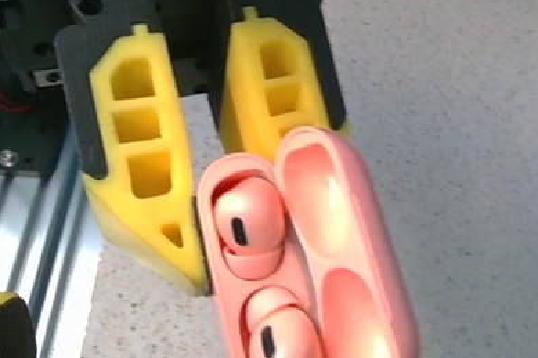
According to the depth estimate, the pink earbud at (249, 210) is 4.5in from the camera.
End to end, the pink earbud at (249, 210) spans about 0.9in.
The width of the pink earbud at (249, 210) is 0.6in.
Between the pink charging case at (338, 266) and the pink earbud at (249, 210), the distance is 0.9in.
